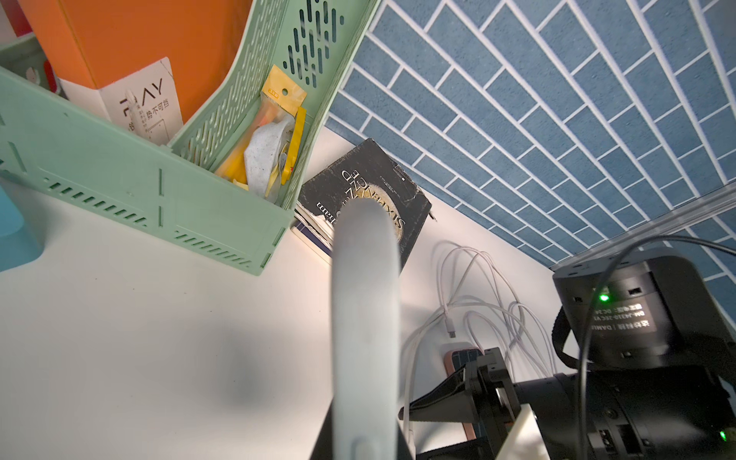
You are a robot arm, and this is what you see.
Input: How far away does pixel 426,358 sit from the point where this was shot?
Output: Roughly 30.4 cm.
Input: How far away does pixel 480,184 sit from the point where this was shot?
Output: Roughly 52.8 cm.
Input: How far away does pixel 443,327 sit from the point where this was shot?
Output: Roughly 34.7 cm.
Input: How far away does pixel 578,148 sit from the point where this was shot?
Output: Roughly 45.9 cm.
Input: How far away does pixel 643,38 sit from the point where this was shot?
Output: Roughly 33.8 cm.
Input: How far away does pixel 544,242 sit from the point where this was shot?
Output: Roughly 65.3 cm.
